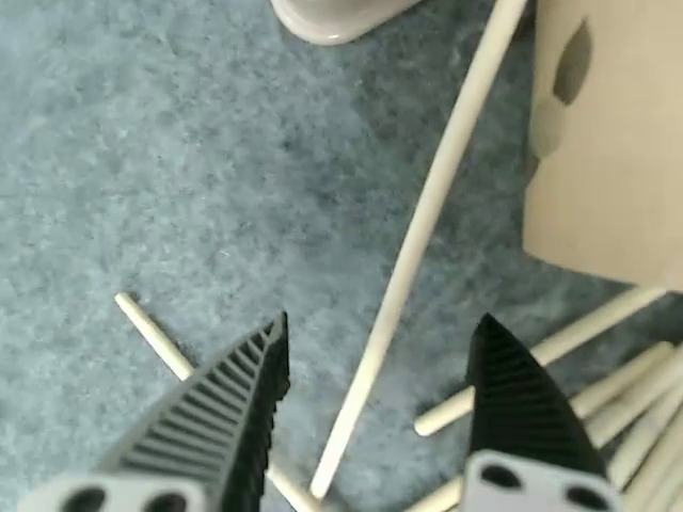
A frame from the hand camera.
Please report the distance between the lens and pixel [117, 201]. approx. 14.0 centimetres
Tell me the distance from the viewpoint to pixel [603, 479]. approx. 7.5 centimetres
For this image, determine the depth of pixel [349, 201]. approx. 13.6 centimetres
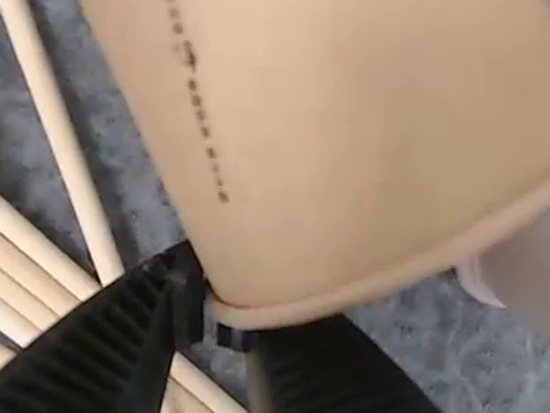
Please report the distance between the lens and pixel [324, 357]. approx. 10.5 centimetres
Tell me the distance from the viewpoint to pixel [172, 301]. approx. 11.9 centimetres
For this image, determine the depth of the paper cup located at [324, 54]. approx. 8.7 centimetres
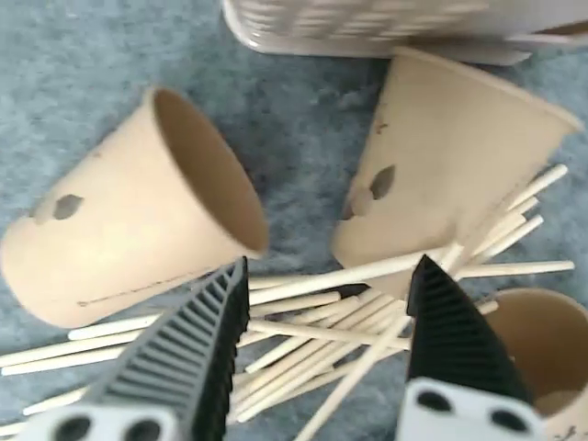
Please report the distance between the lens and pixel [429, 378]. approx. 8.3 centimetres
Tell me the distance from the viewpoint to pixel [418, 405]. approx. 7.4 centimetres
For this image, determine the depth of pixel [466, 375]. approx. 8.4 centimetres
